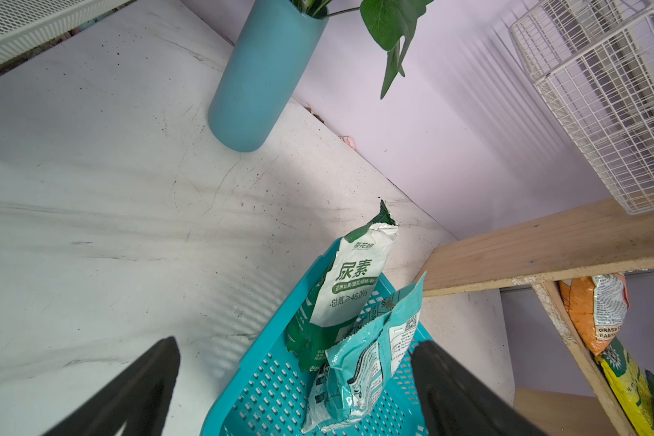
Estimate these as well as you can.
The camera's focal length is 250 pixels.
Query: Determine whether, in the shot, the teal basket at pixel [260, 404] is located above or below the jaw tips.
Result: The teal basket at pixel [260, 404] appears below the jaw tips in the shot.
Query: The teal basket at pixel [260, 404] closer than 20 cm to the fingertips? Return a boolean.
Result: false
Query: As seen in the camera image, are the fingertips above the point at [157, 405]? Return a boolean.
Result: True.
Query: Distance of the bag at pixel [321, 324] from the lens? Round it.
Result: The bag at pixel [321, 324] appears at a camera distance of 26 cm.
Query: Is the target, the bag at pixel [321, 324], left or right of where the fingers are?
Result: In the photo, the bag at pixel [321, 324] is found to the right of the gripper.
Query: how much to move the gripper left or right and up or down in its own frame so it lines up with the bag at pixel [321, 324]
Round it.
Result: The alignment correction needed for the bag at pixel [321, 324] in the end effector's frame is 2 cm to the right and 13 cm down.
